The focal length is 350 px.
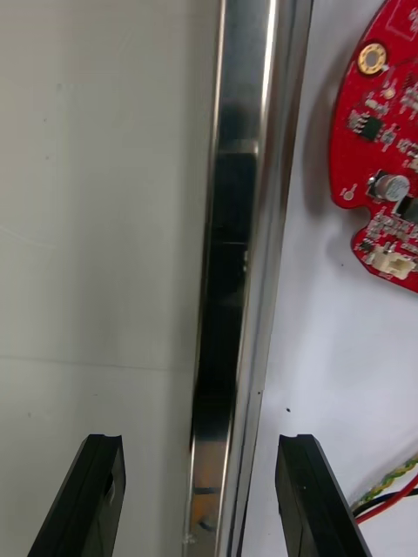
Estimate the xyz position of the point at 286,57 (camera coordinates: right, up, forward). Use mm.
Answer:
(18, 46, 70)

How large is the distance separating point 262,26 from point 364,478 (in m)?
0.148

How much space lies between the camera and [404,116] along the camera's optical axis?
3.24 inches

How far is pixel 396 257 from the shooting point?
91mm

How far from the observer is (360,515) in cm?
13.1

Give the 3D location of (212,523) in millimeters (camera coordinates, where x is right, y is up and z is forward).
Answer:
(3, -75, 103)

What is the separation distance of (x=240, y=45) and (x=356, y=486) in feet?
0.492

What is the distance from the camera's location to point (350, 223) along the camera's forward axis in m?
0.102

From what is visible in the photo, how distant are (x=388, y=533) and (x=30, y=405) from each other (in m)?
0.150

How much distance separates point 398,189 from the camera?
8.2 cm

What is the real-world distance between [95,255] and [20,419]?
0.077 m

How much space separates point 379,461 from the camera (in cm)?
12.6

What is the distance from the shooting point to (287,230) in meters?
0.104

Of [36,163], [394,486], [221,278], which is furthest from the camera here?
[394,486]

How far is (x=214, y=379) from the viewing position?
0.288 feet

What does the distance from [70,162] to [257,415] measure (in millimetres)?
104

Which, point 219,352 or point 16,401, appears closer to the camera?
point 219,352

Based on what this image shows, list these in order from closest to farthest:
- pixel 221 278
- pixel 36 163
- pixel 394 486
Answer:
pixel 221 278 → pixel 36 163 → pixel 394 486

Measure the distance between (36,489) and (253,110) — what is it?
168 mm

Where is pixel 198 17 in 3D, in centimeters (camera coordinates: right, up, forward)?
(-0.1, 6.9, 9.1)

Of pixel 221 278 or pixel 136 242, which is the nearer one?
pixel 221 278

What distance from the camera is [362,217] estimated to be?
0.101m

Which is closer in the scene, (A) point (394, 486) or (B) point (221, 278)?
(B) point (221, 278)
